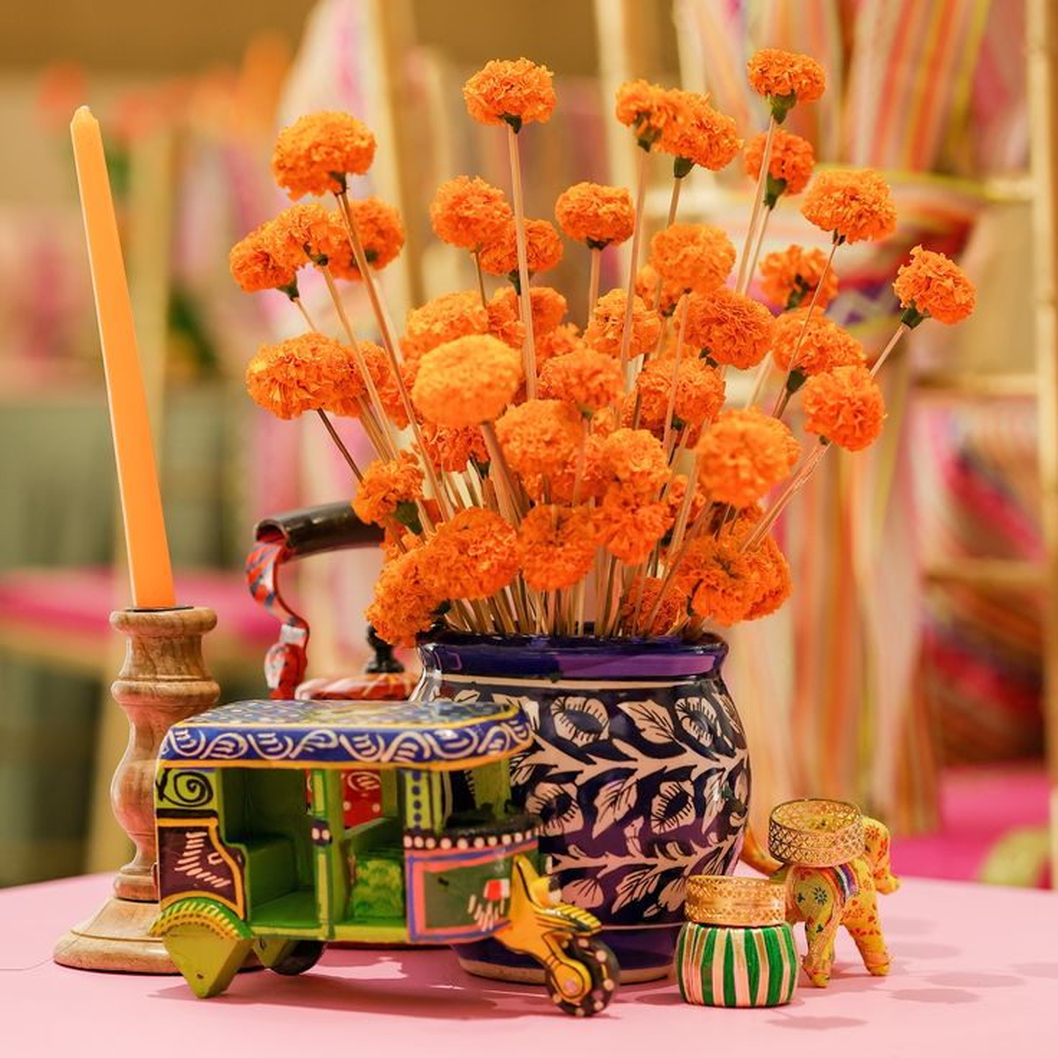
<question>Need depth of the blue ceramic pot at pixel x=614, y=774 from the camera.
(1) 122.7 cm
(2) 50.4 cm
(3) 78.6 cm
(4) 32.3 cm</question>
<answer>1</answer>
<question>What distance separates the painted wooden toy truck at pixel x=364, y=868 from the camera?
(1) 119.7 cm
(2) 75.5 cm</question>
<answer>1</answer>
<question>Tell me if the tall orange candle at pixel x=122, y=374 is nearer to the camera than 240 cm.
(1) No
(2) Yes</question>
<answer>2</answer>
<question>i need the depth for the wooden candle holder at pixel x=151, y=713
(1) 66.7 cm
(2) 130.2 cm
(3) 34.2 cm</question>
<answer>2</answer>
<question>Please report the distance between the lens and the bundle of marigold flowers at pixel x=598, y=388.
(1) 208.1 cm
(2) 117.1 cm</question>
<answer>2</answer>
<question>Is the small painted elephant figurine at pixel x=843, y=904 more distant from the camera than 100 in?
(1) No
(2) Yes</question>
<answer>1</answer>
